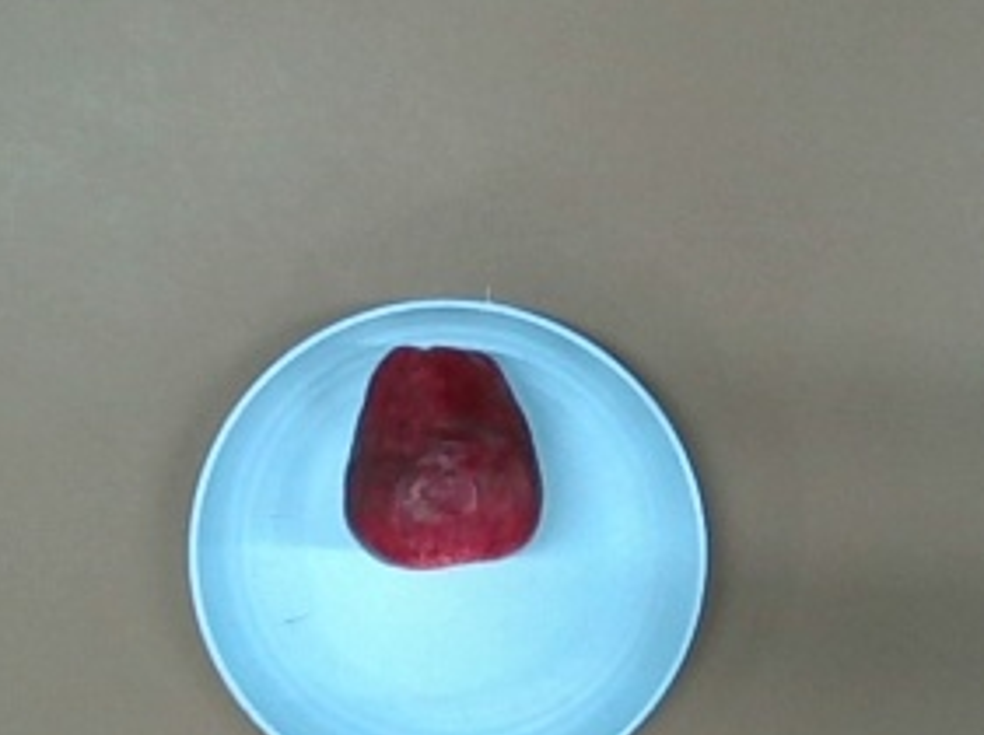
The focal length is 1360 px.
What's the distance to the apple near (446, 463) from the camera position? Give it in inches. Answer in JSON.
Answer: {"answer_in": 18.2}
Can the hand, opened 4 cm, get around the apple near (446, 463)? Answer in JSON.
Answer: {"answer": false}
